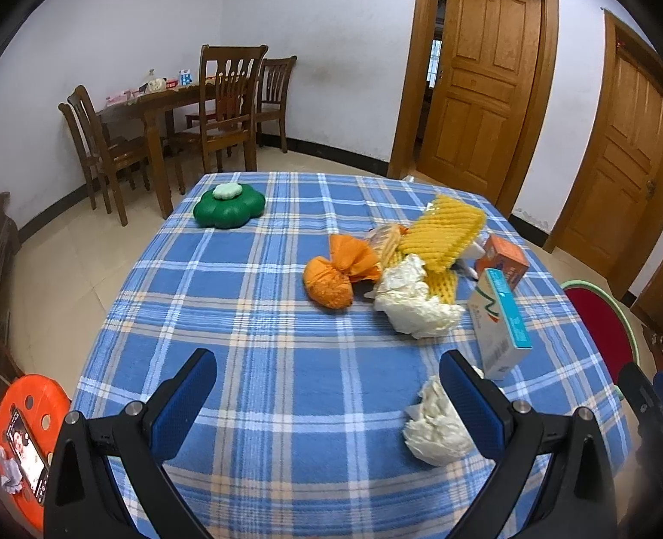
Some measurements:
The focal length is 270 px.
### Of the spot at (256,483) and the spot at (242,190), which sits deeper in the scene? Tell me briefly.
The spot at (242,190) is the more distant one.

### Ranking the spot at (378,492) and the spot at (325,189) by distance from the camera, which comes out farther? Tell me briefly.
The spot at (325,189) is more distant.

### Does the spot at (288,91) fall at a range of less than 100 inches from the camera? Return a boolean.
true

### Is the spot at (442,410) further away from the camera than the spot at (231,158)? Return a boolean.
false

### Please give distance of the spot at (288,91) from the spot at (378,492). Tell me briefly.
Roughly 98.8 inches in a straight line.

